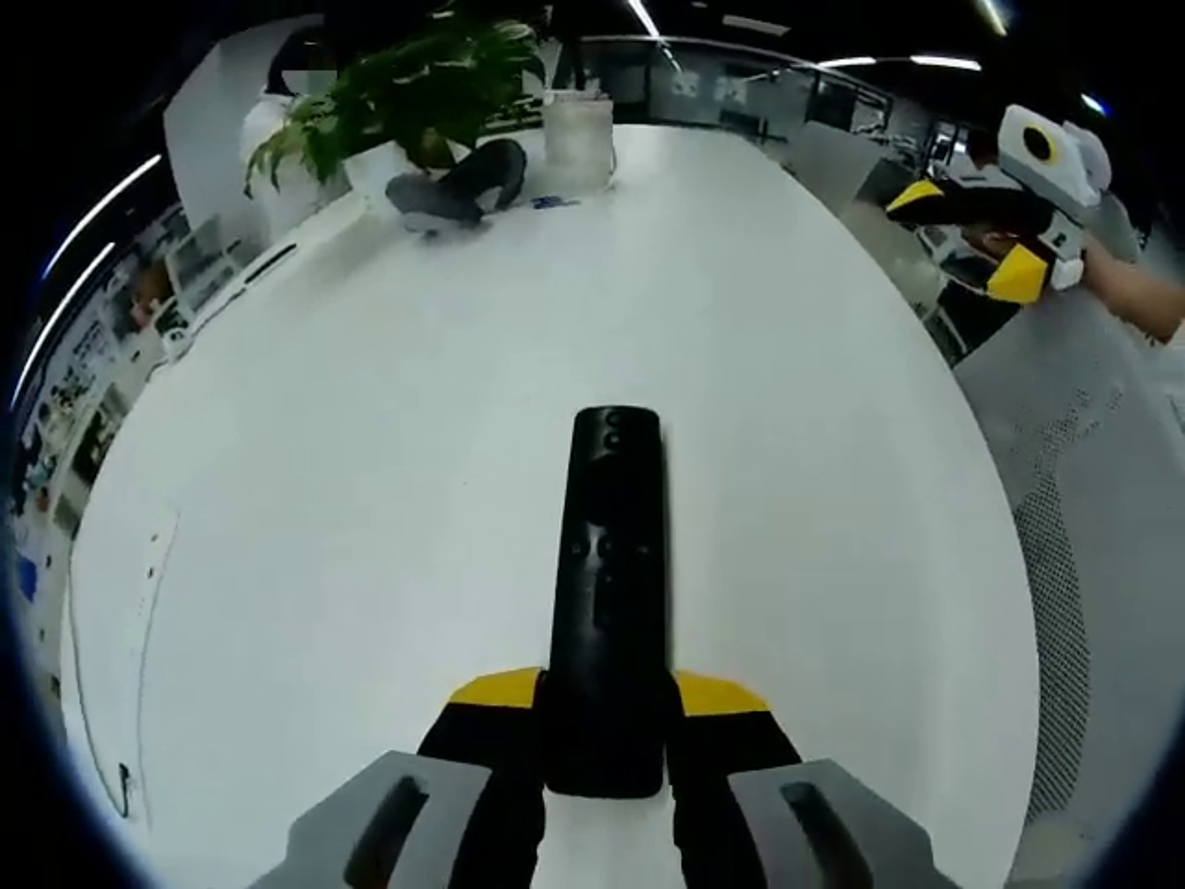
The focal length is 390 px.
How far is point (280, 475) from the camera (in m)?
0.17
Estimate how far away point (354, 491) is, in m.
0.16
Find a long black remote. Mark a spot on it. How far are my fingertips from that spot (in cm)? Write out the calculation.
Where the fingertips would meet: at (608, 633), depth ≈ 12.4 cm
Long black remote: at (606, 693), depth ≈ 10.0 cm
Ahead = object depth - fingertip depth = 10.0 - 12.4 = -2.4 cm
Right of the fingertips ≈ 0.0 cm
Down from the fingertips ≈ 1.0 cm
Straight-line distance = √(ahead² + right² + down²) = √((-2.4)² + 0.0² + 1.0²) = 2.6 cm
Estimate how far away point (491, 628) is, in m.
0.13
